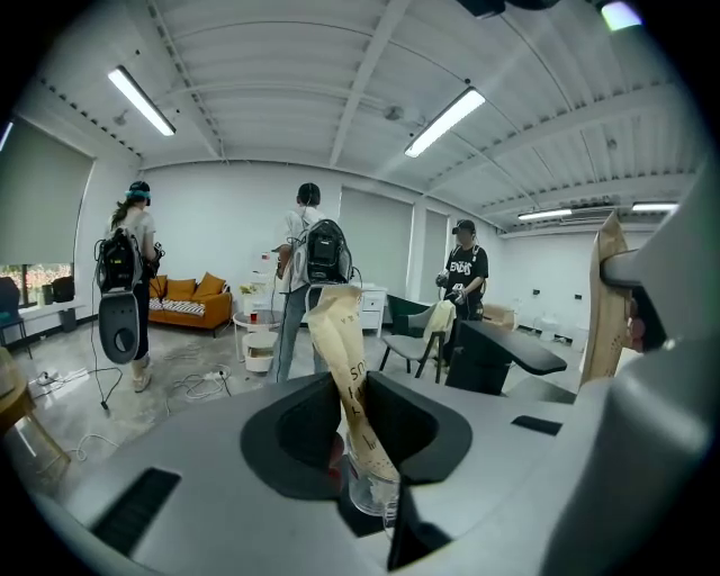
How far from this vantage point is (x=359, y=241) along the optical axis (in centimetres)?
297.2

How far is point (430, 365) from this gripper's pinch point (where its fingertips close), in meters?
2.129

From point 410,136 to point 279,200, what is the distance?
2.131 metres

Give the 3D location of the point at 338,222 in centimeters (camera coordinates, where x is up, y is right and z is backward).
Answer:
(114.1, -32.2, -278.8)

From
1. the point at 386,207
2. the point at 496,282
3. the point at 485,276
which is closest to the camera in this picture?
the point at 485,276

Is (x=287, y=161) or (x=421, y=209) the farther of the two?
(x=421, y=209)

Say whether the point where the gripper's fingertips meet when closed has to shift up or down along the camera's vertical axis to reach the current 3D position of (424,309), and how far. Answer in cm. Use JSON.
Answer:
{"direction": "down", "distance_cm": 26.6}

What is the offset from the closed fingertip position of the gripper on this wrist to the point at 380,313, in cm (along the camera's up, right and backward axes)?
(-33.7, 36.8, -251.5)

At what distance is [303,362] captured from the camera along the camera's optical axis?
1737mm

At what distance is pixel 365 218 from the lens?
2.948 meters

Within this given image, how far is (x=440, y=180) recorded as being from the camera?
8.397 ft

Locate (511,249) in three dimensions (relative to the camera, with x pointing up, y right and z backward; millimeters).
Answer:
(1097, 4293, -3692)

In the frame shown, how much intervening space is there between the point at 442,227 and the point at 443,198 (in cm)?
66.6

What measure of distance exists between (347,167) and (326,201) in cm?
67.6

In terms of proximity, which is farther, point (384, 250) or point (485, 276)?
point (384, 250)

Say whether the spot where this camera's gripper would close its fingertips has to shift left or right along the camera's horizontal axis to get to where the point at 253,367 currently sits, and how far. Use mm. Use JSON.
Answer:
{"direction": "left", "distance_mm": 962}

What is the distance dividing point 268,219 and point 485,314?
3.939m

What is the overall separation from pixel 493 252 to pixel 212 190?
21.071 feet

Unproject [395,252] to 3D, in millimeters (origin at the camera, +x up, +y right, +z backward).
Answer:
(706, 755, -3232)

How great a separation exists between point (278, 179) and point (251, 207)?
0.630 metres

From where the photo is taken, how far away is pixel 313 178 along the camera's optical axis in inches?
97.95

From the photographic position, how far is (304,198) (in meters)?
1.155

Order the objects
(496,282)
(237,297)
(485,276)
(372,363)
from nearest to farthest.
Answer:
(485,276)
(372,363)
(237,297)
(496,282)

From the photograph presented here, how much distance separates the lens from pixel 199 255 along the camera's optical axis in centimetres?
210.5

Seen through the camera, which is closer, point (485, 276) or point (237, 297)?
point (485, 276)

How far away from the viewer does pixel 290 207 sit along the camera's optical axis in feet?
8.056

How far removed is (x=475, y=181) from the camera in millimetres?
2437
